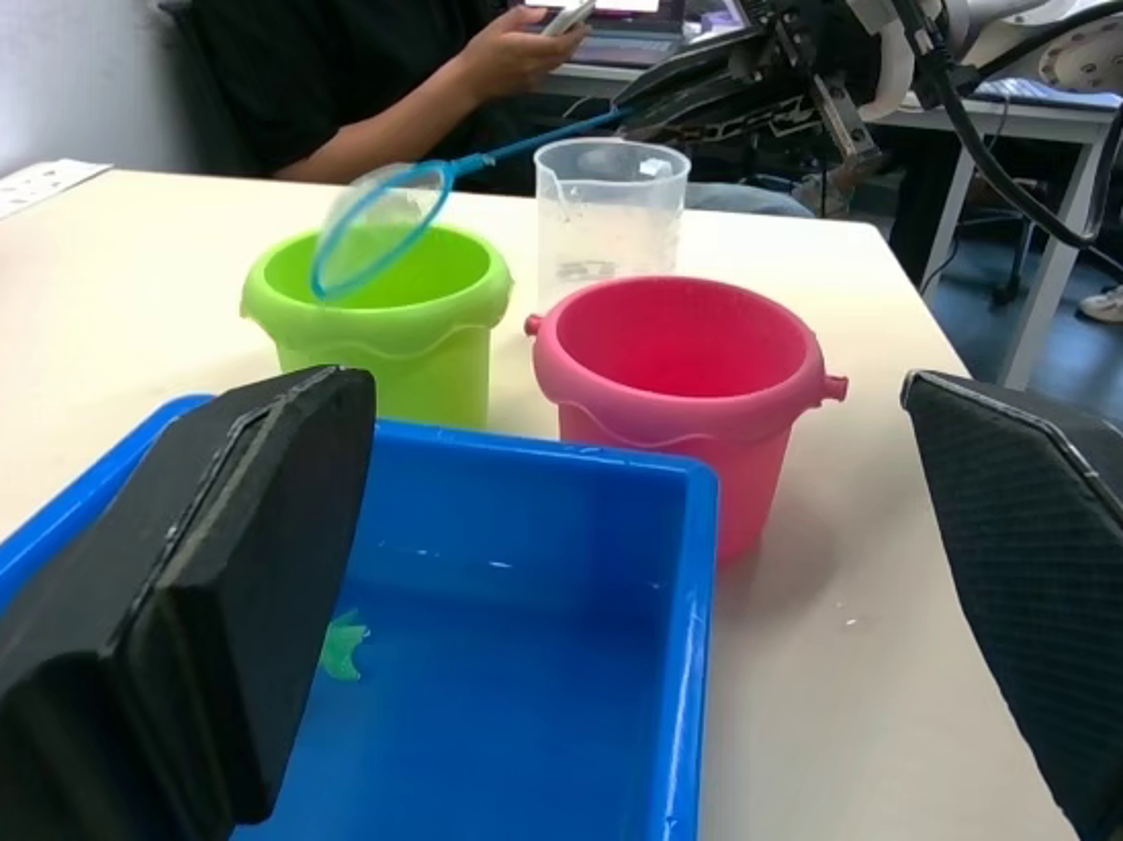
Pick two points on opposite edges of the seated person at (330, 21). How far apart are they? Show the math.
True size ≈ 37.1 cm
Edge pixels: (193, 21), (541, 21)
Size in the image = 541 - 193 = 348 px
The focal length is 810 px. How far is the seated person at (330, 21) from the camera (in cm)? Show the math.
Depth = focal length × true size / size in the image = 810 × 37.1 / 348 = 86.4 cm
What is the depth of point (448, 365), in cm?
33.3
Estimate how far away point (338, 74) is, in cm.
91.1
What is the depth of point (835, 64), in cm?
29.3
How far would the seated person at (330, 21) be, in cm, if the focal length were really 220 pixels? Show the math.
Depth = focal length × true size / size in the image = 220 × 37.1 / 348 = 23.5 cm
